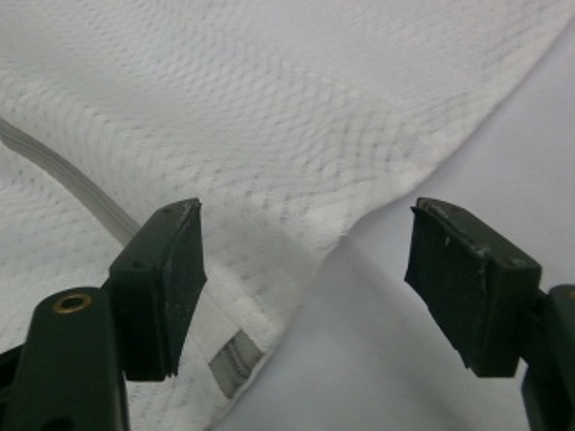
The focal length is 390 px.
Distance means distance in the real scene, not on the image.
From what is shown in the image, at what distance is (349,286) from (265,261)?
31 mm

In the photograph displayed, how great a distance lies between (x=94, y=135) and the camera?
0.167 meters

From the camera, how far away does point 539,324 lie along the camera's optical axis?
0.223ft

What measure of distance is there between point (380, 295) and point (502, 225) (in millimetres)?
49

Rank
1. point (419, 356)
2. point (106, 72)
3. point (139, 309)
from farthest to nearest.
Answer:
1. point (106, 72)
2. point (419, 356)
3. point (139, 309)

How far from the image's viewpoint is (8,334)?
0.448 ft

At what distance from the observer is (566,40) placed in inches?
6.30

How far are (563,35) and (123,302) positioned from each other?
0.635 ft

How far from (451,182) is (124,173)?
0.125 metres

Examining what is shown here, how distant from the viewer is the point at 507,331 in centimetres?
7.2

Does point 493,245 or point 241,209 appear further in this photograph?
point 241,209

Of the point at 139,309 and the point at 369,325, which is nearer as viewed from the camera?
the point at 139,309

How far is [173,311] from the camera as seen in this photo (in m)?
0.074

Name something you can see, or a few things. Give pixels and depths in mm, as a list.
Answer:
- zipper tape [53,166]: 172 mm

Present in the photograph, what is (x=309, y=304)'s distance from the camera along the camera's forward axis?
0.126m

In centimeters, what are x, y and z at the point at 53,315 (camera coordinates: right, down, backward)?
(-3.8, 1.6, -6.3)

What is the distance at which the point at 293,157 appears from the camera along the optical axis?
5.96 inches

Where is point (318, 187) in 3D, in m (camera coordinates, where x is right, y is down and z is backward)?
(0.011, -0.009, -0.133)
